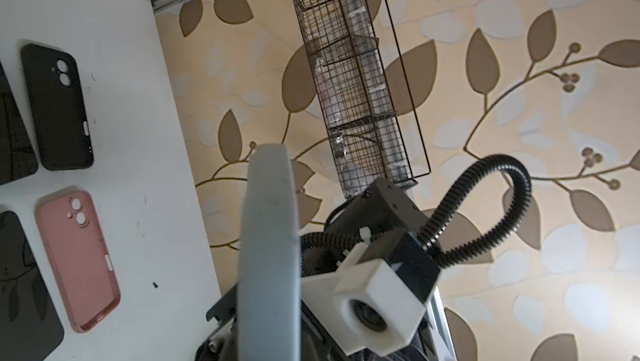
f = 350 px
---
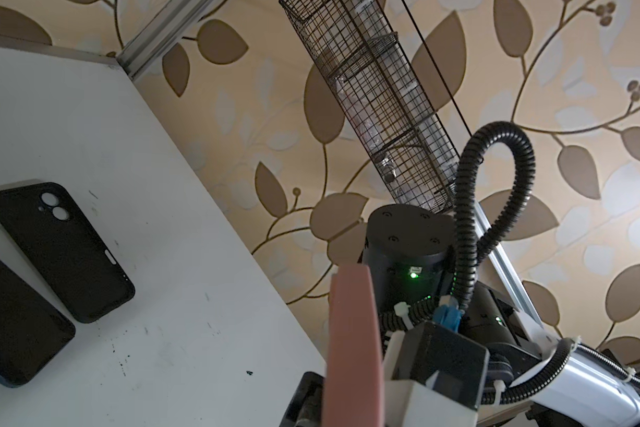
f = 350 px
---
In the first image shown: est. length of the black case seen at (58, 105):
156 mm.
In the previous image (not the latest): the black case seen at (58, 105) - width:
75 mm.
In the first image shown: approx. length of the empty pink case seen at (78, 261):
157 mm.
